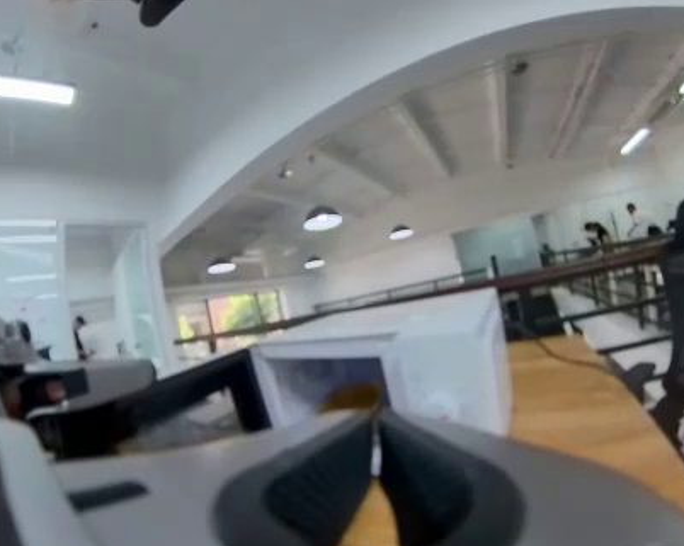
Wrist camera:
What is the direct line distance between the spot at pixel <278, 466> and the spot at pixel <223, 264> in m? Reply in plain English. Answer: Measured in 3D, the distance from the spot at pixel <278, 466> to the spot at pixel <223, 264> is 5.40 metres.
What depth does the camera see the spot at pixel <371, 85> at in m? Reply in plain English. Answer: The camera is separated from the spot at pixel <371, 85> by 1.21 metres.
Give me the depth of the spot at pixel <278, 466>. Use m. Reply in plain English. Answer: In camera coordinates, the spot at pixel <278, 466> has a depth of 0.06 metres.
I'd like the distance from the camera to the spot at pixel <336, 489>. Use m. Reply in plain English. Answer: In camera coordinates, the spot at pixel <336, 489> has a depth of 0.07 metres.
I need to know which of the spot at pixel <441, 91> and the spot at pixel <286, 386> is farther from the camera. Reply in plain English. Answer: Of the spot at pixel <441, 91> and the spot at pixel <286, 386>, the more distant from the viewpoint is the spot at pixel <441, 91>.
Tell me the distance from the viewpoint to the spot at pixel <223, 264>. Use m. Reply in plain English. Answer: From where the picture was taken, the spot at pixel <223, 264> is about 4.93 metres away.
Checking: how far is the spot at pixel <162, 327> from the spot at pixel <336, 489> in m? Reply in plain English. Answer: A string stretched from the spot at pixel <162, 327> to the spot at pixel <336, 489> would measure 3.25 metres.
Could you check if the spot at pixel <162, 327> is closer to the camera than 1 metre? Answer: no
